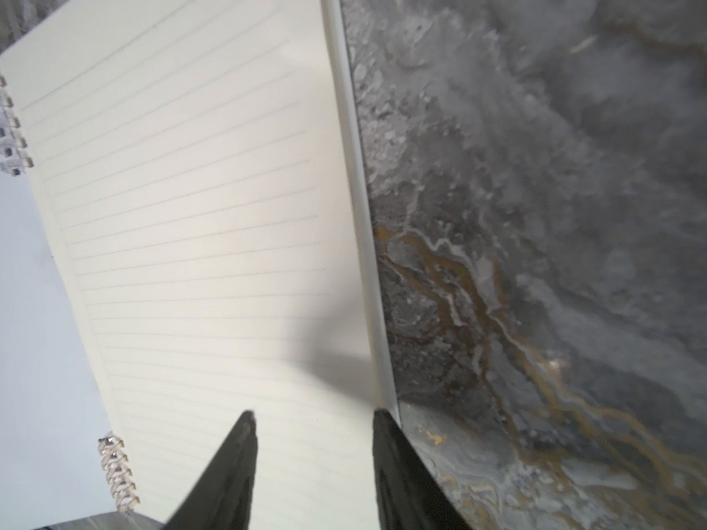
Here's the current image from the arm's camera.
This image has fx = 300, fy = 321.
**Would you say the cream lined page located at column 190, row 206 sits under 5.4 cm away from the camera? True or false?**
False

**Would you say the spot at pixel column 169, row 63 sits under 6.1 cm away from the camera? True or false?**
False

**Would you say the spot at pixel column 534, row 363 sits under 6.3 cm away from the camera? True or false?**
False

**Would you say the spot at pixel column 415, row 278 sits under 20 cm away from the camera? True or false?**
True

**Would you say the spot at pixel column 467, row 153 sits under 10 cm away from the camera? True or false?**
True

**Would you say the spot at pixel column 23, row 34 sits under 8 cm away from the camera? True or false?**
False

